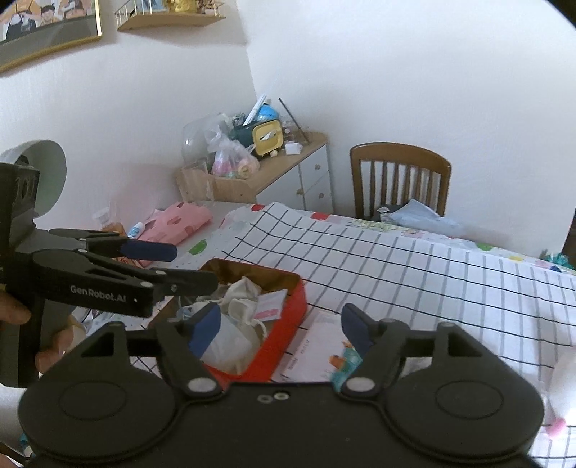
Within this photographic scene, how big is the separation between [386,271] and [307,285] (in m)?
0.141

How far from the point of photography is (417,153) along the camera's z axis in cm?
90.0

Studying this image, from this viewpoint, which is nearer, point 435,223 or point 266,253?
point 266,253

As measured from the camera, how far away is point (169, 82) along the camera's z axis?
78.9 cm

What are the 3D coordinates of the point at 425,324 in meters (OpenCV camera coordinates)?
(0.209, 0.115, 0.341)

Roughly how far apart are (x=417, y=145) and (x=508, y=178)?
0.446 meters

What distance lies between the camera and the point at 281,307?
0.346 metres

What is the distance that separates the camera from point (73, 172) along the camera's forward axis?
1.921 feet

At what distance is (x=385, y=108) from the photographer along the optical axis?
3.140 ft

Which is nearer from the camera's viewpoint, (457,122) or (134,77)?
(134,77)

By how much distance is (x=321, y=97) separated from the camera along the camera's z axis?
1.067 meters

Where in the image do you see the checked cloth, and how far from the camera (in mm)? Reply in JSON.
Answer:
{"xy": [432, 273], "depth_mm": 418}

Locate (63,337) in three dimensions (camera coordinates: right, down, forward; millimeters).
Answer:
(-175, 73, 150)

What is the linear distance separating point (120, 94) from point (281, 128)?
2.204 feet

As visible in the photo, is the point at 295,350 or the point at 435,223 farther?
the point at 435,223

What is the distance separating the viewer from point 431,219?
0.904 metres

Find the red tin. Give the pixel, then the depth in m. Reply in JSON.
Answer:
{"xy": [288, 324], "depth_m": 0.350}

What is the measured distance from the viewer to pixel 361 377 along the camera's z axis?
6.0 cm

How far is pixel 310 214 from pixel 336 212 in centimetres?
76.4
